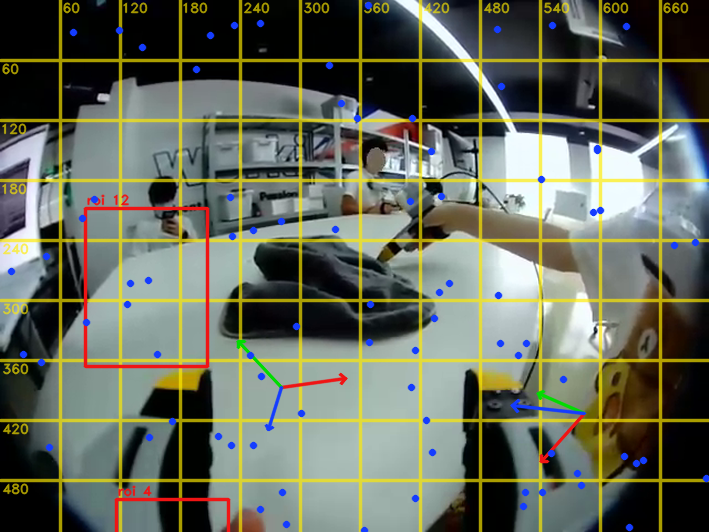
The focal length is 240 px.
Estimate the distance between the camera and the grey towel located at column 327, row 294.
about 287 mm
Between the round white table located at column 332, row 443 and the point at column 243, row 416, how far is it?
about 78 mm
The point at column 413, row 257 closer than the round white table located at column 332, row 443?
no
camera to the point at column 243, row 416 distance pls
about 150 mm
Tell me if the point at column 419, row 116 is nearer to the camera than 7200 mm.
yes
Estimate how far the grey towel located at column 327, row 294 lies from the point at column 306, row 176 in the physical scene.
about 3244 mm
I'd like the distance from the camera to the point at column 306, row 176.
about 3191 mm
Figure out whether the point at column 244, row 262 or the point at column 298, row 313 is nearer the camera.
the point at column 298, row 313
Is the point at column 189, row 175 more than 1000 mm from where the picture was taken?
yes
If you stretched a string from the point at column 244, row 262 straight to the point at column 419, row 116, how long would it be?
about 5450 mm
